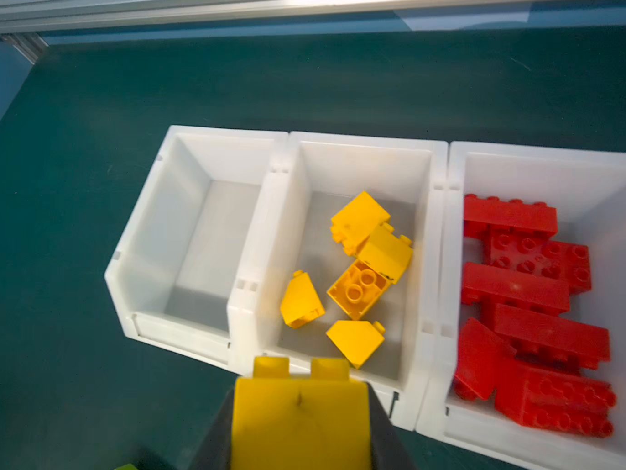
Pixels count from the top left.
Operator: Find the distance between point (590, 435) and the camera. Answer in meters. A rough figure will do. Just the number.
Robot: 0.20
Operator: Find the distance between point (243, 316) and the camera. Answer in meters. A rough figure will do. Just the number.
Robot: 0.21
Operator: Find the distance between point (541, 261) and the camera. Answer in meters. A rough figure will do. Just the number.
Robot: 0.24
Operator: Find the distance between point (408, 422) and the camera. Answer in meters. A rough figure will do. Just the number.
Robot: 0.21
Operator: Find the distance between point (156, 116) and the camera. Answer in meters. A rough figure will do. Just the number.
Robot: 0.40
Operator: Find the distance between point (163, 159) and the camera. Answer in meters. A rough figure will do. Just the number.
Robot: 0.26
